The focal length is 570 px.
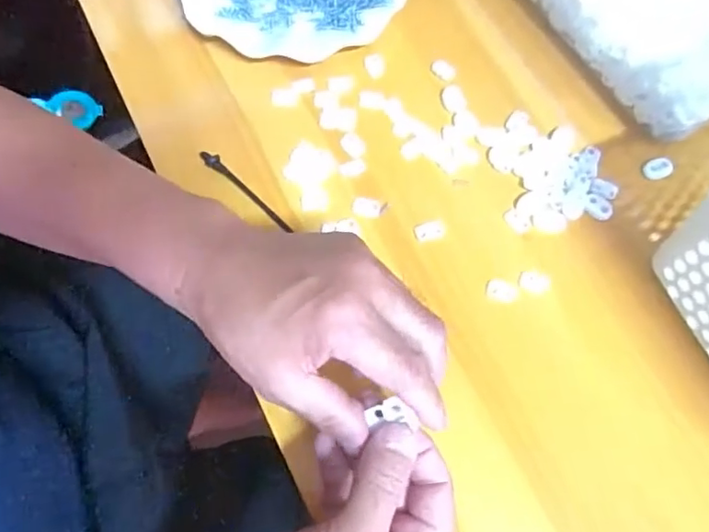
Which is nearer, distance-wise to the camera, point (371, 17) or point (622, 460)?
point (622, 460)

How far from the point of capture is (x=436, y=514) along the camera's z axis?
28.1cm

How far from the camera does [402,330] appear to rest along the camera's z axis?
0.887ft

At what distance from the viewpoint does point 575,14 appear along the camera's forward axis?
43.0 centimetres

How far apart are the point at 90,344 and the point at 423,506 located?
0.27 meters

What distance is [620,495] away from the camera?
0.34 meters

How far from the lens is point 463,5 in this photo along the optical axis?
522 mm

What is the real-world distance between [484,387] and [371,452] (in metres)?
0.12

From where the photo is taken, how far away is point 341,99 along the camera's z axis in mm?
437

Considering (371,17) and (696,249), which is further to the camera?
(371,17)

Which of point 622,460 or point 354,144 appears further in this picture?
point 354,144

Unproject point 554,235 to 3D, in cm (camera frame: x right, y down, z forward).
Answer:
(14.2, -2.2, 40.2)

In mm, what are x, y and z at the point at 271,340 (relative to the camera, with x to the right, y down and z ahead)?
(-38, 34, 260)

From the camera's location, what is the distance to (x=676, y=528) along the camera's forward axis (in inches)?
13.02

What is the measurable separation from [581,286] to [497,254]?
6.0 cm

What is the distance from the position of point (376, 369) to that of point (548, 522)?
176 millimetres

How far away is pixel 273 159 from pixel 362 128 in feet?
0.23

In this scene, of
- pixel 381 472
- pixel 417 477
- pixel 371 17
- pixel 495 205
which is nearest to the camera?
pixel 381 472

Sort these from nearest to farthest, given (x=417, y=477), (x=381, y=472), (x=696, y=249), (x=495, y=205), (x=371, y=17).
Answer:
(x=381, y=472) → (x=417, y=477) → (x=696, y=249) → (x=495, y=205) → (x=371, y=17)

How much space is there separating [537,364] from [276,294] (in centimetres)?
19.4

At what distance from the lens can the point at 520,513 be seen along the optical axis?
0.35 meters

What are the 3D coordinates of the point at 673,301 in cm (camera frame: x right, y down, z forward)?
(21.3, 2.4, 37.9)

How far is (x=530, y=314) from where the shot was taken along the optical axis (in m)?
0.38
